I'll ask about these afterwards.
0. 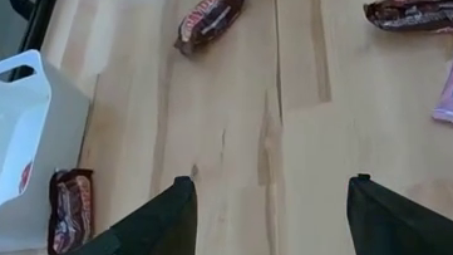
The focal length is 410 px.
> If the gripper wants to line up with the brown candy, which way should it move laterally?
right
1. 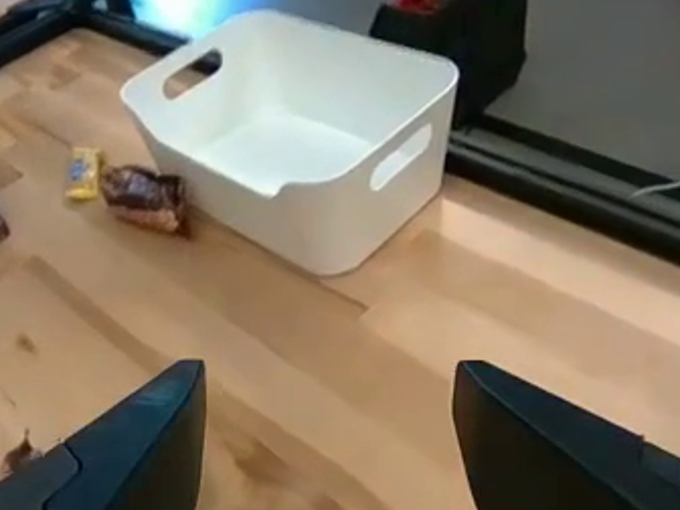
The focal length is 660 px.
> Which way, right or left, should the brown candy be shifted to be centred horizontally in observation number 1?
right
